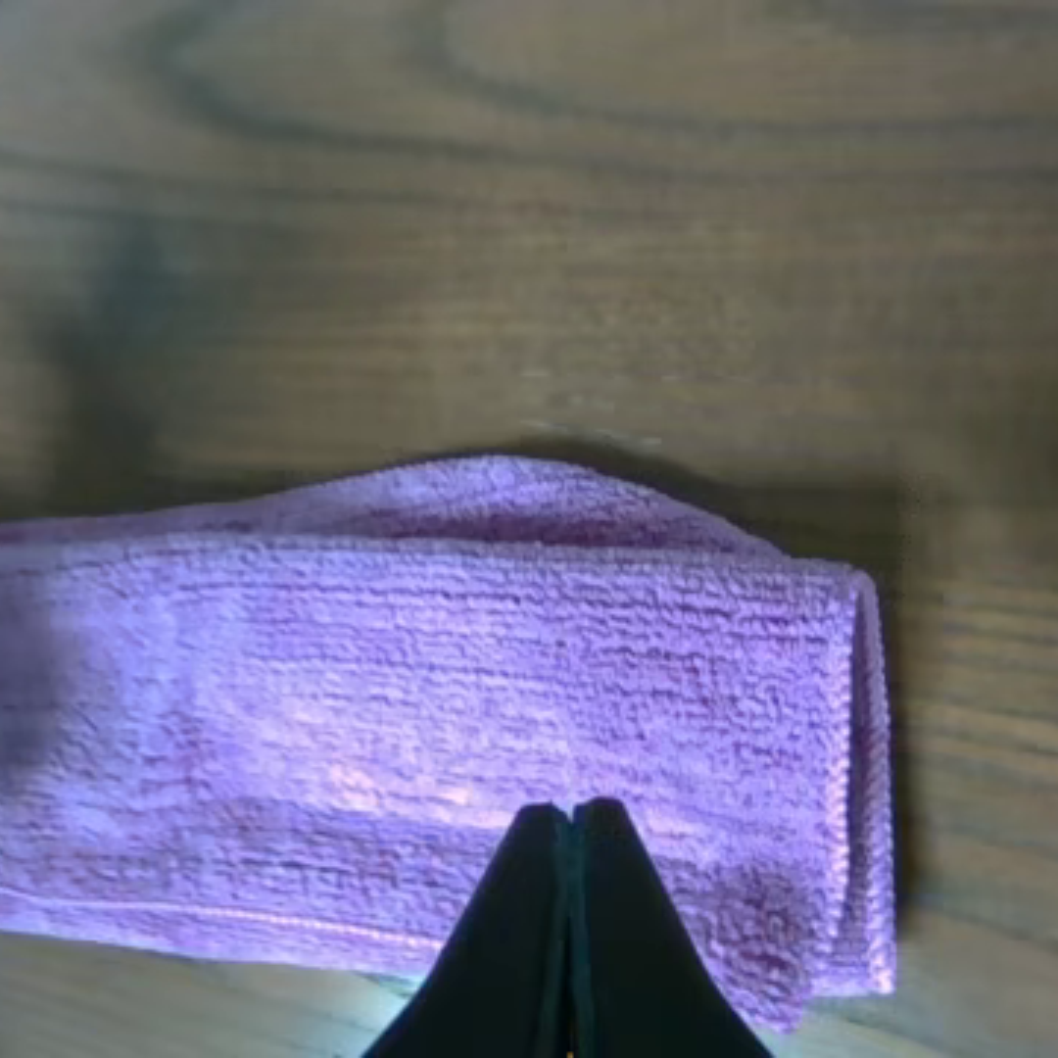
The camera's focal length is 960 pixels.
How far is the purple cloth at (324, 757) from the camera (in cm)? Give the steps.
True size ≈ 11.0 cm
Edge pixels: (300, 962), (358, 477)
Size in pixels = √((358 - 300)² + (962 - 477)²) = 488 px
Distance = focal length · true size / size in pixels = 960 · 11.0 / 488 = 21.6 cm
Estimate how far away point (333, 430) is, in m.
0.24
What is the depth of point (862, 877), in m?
0.17
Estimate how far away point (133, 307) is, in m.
0.27
